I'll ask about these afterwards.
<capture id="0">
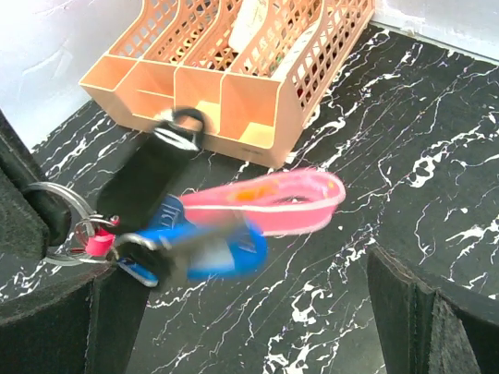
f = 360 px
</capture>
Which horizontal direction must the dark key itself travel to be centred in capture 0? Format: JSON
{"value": "right"}
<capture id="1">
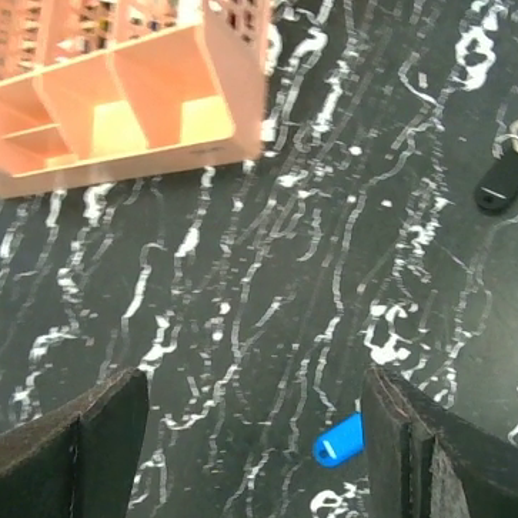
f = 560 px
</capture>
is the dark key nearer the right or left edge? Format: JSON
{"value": "right"}
